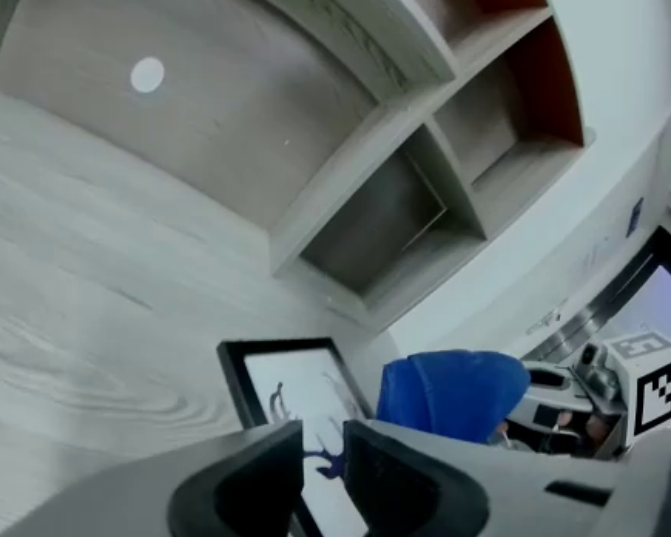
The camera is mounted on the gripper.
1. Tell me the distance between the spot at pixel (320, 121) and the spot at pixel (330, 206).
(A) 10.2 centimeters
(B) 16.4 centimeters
B
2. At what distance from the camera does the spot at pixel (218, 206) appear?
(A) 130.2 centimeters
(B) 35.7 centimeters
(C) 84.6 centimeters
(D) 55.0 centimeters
B
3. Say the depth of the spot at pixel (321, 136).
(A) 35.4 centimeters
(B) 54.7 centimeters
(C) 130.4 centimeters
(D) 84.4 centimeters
A
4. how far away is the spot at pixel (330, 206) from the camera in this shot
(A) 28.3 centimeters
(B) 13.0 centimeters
A
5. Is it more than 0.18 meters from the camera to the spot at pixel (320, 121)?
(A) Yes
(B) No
A
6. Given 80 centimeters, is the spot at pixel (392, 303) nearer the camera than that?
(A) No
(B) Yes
B
